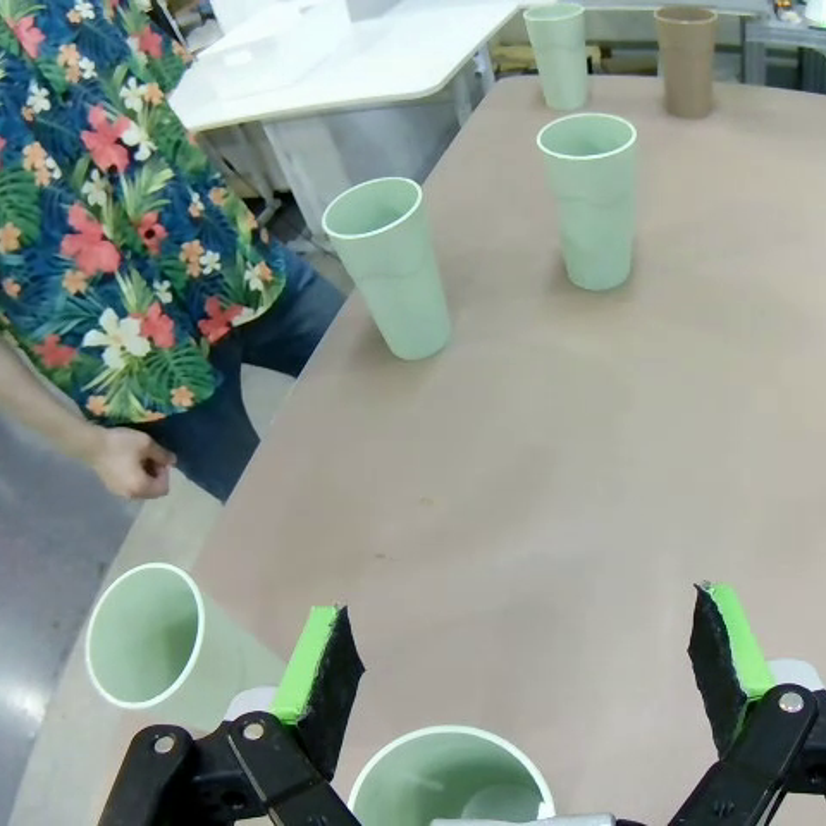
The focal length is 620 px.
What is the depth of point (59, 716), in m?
1.36
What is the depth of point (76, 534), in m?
1.77
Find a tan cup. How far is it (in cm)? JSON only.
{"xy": [687, 26], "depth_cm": 67.7}
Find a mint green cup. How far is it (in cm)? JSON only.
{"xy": [381, 245], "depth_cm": 48.4}
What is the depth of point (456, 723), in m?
0.39
